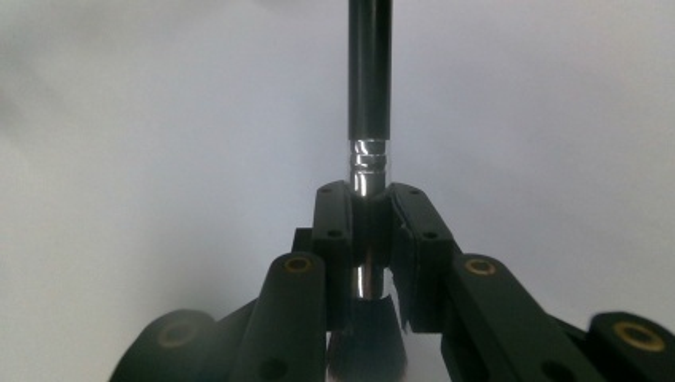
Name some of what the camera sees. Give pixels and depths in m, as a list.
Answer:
- brush (368, 78): 0.077 m

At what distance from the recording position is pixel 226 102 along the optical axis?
0.715ft

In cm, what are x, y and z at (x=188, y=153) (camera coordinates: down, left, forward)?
(-2.2, 9.0, 21.1)

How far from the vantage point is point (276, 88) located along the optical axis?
8.41 inches

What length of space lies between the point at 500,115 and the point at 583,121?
3.8cm

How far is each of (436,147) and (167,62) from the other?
192 mm

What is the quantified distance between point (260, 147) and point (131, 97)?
109 millimetres

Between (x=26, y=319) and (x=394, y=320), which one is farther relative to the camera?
(x=26, y=319)

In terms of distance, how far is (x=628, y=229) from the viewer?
14.9 centimetres

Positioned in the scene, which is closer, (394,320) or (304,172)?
(394,320)

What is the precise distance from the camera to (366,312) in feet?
0.290

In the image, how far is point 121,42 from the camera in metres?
0.258

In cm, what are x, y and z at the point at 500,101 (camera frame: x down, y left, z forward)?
(-4.7, -8.6, 18.1)

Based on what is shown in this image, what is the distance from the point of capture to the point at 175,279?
185mm

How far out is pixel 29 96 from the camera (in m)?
0.258

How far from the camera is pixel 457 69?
19.3cm

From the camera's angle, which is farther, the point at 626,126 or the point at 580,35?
the point at 580,35

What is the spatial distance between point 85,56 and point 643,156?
1.176 feet
